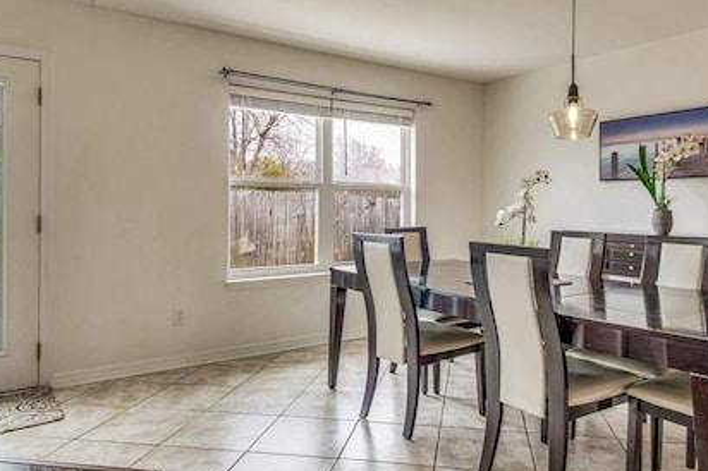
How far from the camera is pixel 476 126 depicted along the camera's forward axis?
534 cm

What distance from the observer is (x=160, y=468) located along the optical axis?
7.86ft

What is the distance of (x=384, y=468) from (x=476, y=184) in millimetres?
3530

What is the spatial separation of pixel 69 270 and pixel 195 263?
763 millimetres

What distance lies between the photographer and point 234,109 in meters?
4.13

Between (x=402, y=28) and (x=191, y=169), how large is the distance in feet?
5.76

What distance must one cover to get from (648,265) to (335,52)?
2829 mm

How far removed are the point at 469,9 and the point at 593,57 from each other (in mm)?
1548

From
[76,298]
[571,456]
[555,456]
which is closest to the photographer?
[555,456]

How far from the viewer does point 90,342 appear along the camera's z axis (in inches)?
143

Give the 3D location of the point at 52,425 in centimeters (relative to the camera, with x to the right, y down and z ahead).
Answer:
(-151, 96, 290)

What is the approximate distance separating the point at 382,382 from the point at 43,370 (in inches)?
81.3

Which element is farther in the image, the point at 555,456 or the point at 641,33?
the point at 641,33

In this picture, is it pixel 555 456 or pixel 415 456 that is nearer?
pixel 555 456

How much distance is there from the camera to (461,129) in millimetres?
5232

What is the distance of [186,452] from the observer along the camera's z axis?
255 centimetres

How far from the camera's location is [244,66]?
13.5ft

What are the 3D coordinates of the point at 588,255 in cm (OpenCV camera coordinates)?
(140, 12, 316)

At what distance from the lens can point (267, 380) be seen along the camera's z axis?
11.7 feet

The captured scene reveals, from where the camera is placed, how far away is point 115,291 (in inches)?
146

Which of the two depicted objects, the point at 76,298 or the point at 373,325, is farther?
the point at 76,298

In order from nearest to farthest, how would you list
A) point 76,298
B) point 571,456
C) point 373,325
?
point 571,456, point 373,325, point 76,298

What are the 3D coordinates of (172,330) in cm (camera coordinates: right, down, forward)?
(-124, 66, 391)
